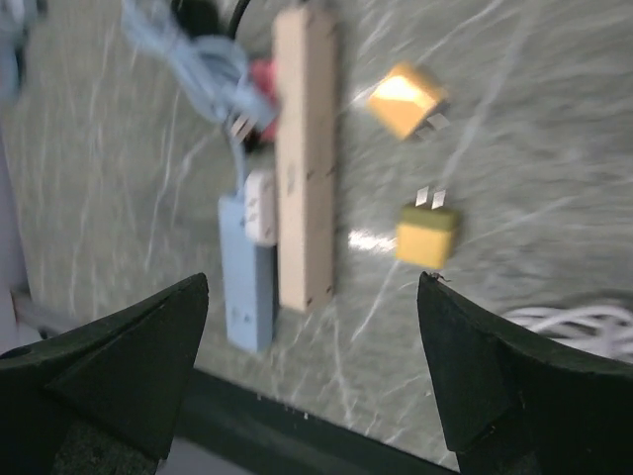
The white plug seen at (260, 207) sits 12.7 inches from the camera.
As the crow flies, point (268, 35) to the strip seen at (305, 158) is 5.2 inches.
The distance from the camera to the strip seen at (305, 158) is 12.3 inches.
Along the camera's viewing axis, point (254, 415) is 18.4 inches out.
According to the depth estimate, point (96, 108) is 19.0 inches from the camera.
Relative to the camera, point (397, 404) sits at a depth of 14.8 inches.
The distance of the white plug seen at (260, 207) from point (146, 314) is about 8.8 inches.
